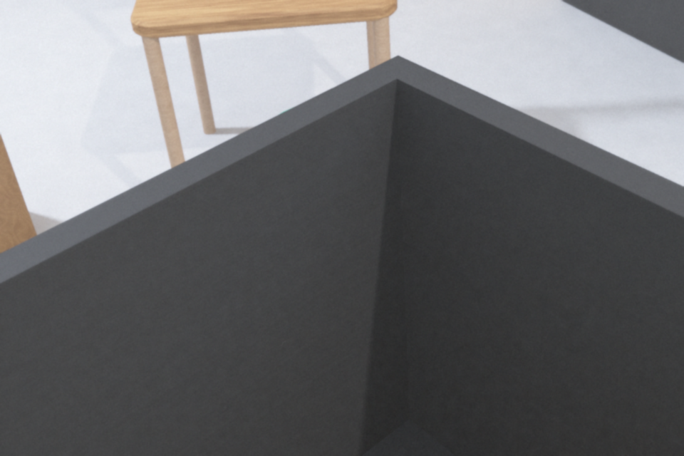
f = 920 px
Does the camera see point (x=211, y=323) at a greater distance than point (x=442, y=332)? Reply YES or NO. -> NO
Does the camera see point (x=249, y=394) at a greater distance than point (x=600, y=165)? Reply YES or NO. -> YES
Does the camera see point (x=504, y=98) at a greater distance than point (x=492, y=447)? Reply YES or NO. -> YES
